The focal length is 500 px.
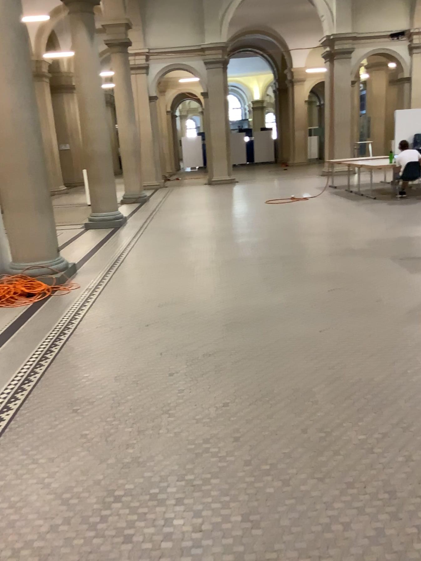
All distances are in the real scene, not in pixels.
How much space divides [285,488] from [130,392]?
1.26m

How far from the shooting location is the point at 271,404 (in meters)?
2.89

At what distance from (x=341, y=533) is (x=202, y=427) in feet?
3.11

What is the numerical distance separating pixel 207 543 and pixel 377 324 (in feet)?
8.24

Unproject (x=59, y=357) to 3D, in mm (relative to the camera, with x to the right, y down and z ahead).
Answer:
(-1125, 578, 3711)

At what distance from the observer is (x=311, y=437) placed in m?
2.55

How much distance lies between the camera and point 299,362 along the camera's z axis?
3.41 m

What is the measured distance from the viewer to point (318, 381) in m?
3.13

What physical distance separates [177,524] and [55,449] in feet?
2.90

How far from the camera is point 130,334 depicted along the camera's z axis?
4.09 metres

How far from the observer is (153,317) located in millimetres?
4435

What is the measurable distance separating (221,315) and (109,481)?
2246mm

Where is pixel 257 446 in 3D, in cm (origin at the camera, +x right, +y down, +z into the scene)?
(23, 83, 250)

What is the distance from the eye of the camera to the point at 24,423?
9.39ft

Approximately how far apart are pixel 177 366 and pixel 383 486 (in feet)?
5.35

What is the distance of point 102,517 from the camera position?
2105 millimetres

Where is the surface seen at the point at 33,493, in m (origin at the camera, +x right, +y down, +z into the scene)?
(-0.80, 0.97, 2.27)

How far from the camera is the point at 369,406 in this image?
2.80 meters
